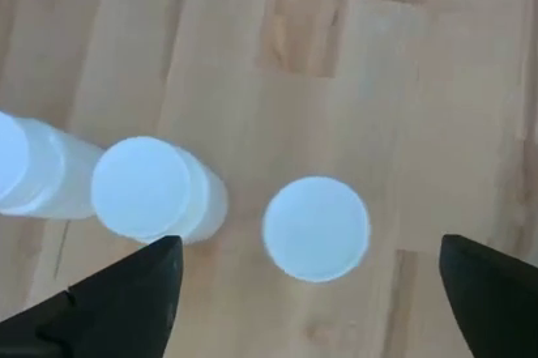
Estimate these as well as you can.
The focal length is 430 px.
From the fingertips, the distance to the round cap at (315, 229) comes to 3cm.
